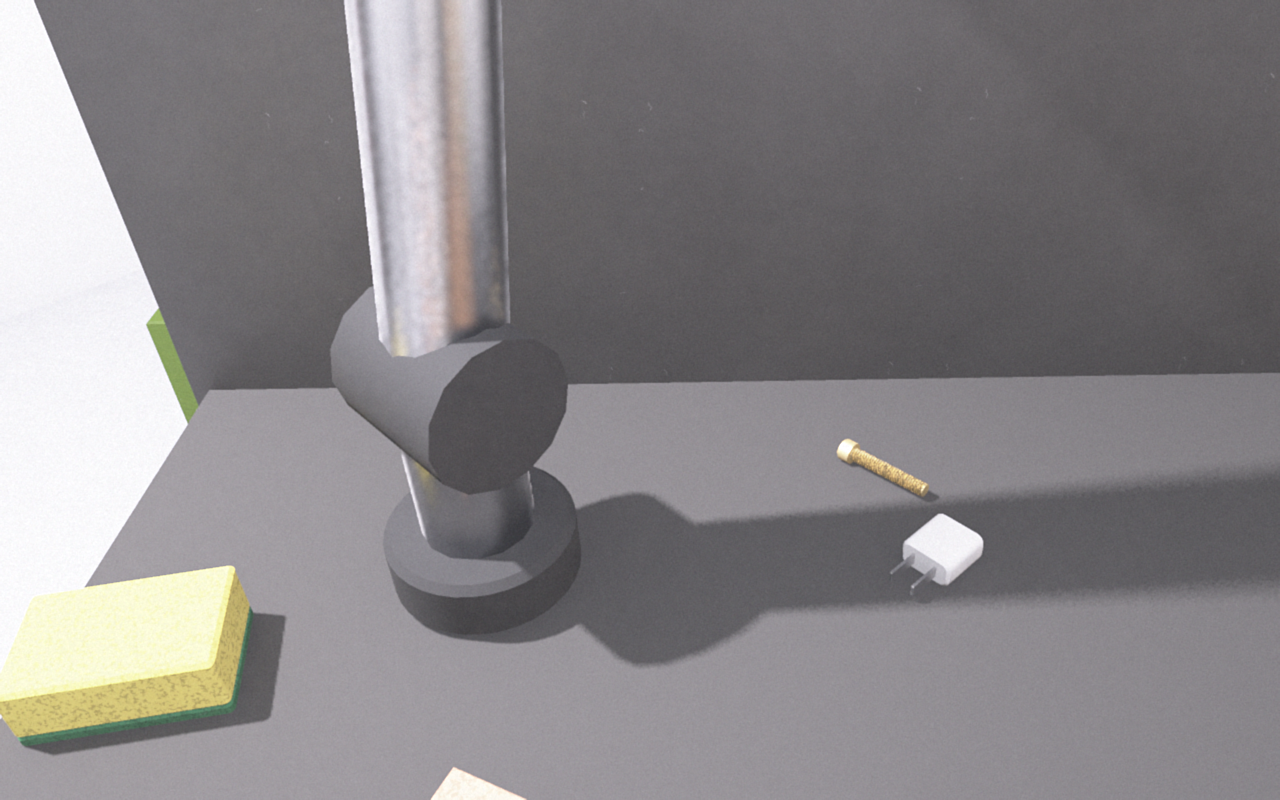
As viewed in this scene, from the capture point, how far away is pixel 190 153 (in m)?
0.59

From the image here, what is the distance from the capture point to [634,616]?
515 millimetres

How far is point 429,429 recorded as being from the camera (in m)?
0.42

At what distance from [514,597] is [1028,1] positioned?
38.3 centimetres

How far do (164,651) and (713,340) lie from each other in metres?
0.35

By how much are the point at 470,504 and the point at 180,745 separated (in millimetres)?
169

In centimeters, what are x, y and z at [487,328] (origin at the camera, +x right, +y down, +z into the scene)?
(-6.4, -3.0, 43.9)

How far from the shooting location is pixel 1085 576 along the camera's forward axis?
0.52 metres

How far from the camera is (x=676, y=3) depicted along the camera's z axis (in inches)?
20.52

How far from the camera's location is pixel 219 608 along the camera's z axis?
19.23 inches

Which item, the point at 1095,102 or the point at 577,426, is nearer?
the point at 1095,102

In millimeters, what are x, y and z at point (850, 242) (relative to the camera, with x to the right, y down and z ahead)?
(121, -90, 597)

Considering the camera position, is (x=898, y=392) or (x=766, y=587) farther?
(x=898, y=392)

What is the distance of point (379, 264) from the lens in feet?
1.39

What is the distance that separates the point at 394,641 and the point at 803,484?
23.5cm

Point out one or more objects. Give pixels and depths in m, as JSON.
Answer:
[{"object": "sponge", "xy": [126, 656], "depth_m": 0.469}, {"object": "plug", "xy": [939, 552], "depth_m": 0.514}]

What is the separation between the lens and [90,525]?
1.92 m

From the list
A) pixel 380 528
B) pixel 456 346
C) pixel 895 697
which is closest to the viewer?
pixel 456 346
